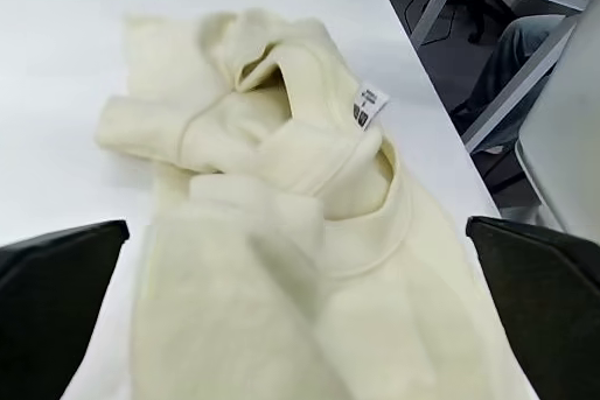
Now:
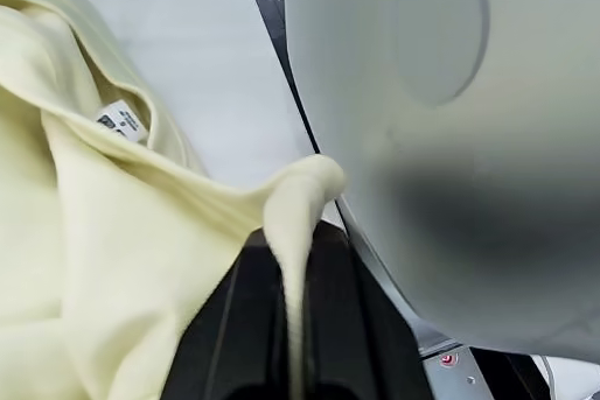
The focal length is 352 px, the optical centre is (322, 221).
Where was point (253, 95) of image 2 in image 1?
[440, 154]
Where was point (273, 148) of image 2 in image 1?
[463, 203]
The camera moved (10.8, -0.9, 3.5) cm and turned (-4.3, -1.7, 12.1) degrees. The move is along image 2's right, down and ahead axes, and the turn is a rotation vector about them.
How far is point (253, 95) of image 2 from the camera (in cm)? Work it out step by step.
In image 1: (440, 154)
Lens distortion: small
With the camera's turn undone = (440, 154) rotated by (4.3, 1.7, -12.1) degrees = (434, 100)
Shift in x = 434 - 253 = 181 px
Pixels from centre = 434 - 322 = 112 px
Depth = (focal length * move right - pixels from centre * move ahead) / shift = (352 * 10.8 - 112 * 3.5) / 181 = (3801.6 - 392) / 181 = 3409.6 / 181 = 18.8 cm
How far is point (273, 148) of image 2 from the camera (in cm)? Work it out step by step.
In image 1: (463, 203)
Lens distortion: small
With the camera's turn undone = (463, 203) rotated by (4.3, 1.7, -12.1) degrees = (467, 145)
Shift in x = 467 - 273 = 194 px
Pixels from centre = 467 - 322 = 145 px
Depth = (focal length * move right - pixels from centre * move ahead) / shift = (352 * 10.8 - 145 * 3.5) / 194 = (3801.6 - 507.5) / 194 = 3294.1 / 194 = 17.0 cm
